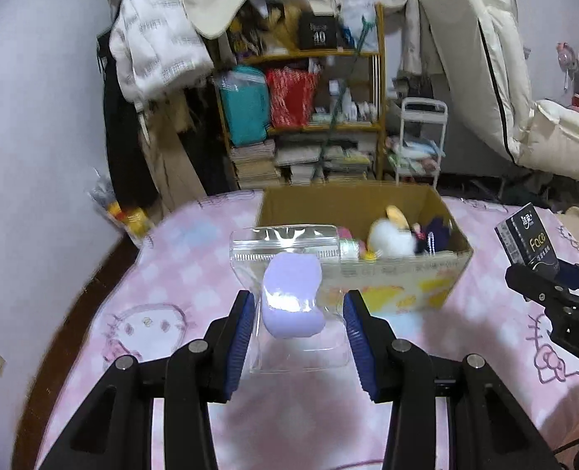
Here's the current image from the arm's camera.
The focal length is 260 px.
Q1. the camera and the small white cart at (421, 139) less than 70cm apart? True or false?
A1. false

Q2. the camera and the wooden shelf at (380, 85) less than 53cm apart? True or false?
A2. false

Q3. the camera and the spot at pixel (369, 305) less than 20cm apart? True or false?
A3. false

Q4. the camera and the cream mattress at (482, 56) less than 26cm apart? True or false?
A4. false

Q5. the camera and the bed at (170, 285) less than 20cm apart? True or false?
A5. false

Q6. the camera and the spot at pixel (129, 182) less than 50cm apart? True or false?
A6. false

